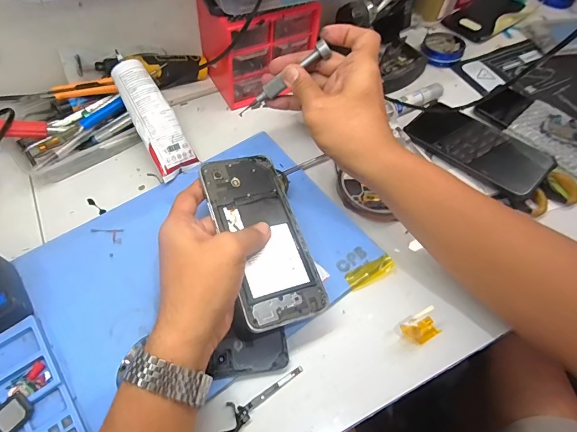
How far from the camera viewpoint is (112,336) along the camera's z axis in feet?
1.090

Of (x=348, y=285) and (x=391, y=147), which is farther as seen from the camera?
(x=348, y=285)

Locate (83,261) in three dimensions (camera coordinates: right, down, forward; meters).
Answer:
(-0.204, 0.046, 0.364)

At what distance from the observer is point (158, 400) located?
0.811 feet

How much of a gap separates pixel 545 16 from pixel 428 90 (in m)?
0.368

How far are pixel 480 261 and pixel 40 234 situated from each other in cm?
43.1

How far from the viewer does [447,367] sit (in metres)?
0.357

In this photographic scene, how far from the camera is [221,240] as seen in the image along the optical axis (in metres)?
0.277

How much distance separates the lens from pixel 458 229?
33.1 centimetres

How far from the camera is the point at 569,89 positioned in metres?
0.584

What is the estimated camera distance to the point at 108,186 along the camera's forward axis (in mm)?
429

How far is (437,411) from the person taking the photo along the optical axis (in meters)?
0.968

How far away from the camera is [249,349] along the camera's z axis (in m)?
0.338

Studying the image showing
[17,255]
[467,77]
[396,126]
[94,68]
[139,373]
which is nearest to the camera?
[139,373]

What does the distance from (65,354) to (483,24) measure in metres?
0.746

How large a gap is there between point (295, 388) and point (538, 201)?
0.354m

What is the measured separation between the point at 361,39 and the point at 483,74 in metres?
0.338

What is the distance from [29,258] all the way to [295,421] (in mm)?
299

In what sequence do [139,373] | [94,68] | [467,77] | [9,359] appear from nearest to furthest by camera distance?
[139,373], [9,359], [94,68], [467,77]

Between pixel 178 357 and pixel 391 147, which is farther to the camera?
pixel 391 147

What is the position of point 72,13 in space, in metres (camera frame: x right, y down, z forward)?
(-0.244, -0.229, 0.409)

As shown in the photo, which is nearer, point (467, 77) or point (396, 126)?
point (396, 126)

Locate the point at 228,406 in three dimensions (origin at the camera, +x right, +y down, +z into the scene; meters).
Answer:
(-0.051, 0.161, 0.320)
